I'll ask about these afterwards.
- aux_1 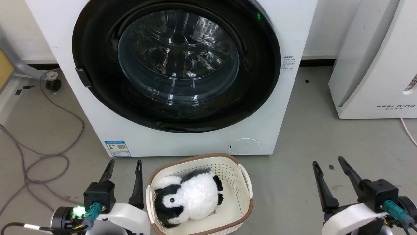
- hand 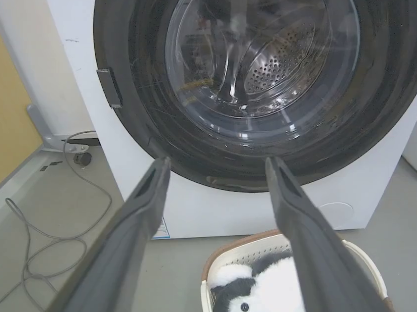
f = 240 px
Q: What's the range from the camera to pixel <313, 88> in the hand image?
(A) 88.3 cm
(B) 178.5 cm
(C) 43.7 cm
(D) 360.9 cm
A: C
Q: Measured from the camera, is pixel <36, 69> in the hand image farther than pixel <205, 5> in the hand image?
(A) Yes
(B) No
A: A
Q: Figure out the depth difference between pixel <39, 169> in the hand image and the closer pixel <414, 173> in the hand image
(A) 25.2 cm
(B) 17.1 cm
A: A
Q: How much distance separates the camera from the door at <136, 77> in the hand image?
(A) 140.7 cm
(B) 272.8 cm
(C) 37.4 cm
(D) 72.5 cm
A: C
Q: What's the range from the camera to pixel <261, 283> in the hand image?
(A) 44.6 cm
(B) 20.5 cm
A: A
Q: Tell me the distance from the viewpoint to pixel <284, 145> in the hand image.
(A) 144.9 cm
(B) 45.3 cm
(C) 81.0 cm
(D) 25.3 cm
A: B
